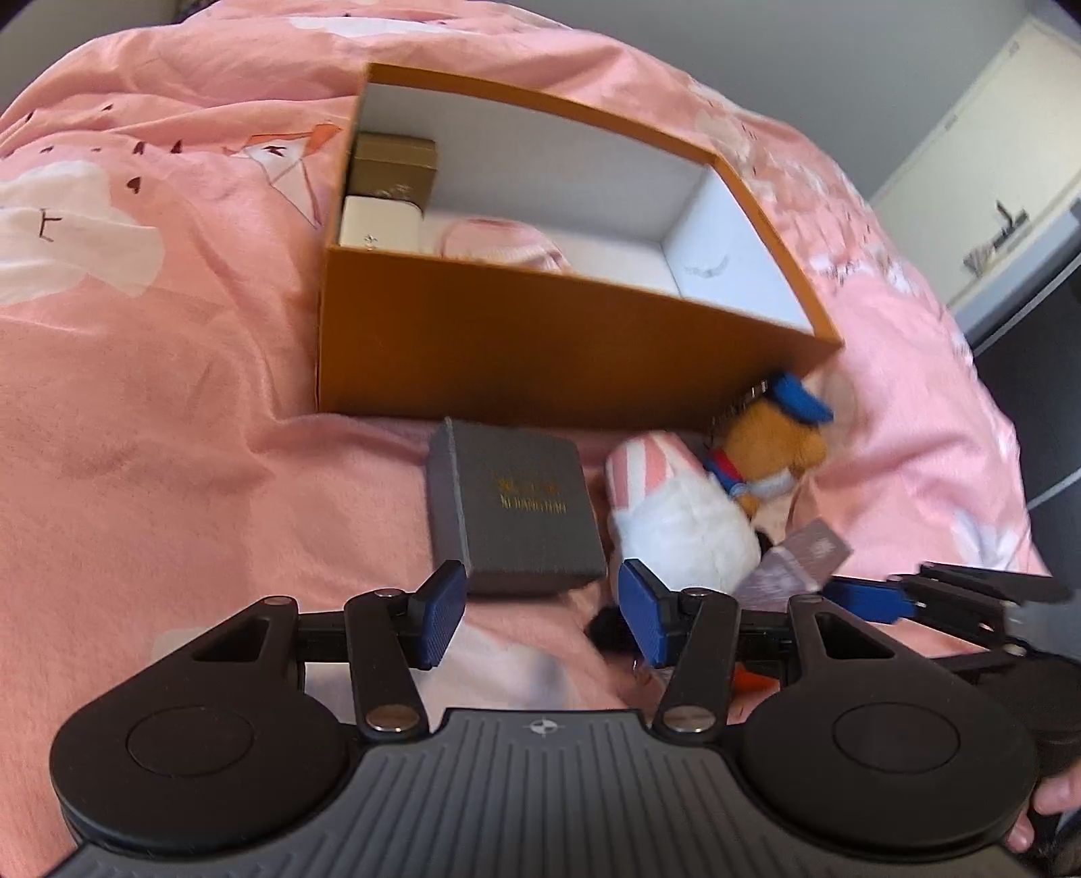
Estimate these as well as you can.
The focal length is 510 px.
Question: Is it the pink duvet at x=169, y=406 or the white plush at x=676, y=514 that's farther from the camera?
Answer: the white plush

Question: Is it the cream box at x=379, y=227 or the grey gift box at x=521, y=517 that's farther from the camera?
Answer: the cream box

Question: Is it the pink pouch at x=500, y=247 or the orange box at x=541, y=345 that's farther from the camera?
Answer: the pink pouch

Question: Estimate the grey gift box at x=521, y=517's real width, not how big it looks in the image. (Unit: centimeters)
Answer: approximately 7.8 cm

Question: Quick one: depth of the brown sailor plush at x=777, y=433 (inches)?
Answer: approximately 10.6 in

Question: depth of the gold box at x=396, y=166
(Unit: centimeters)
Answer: approximately 29.3 cm

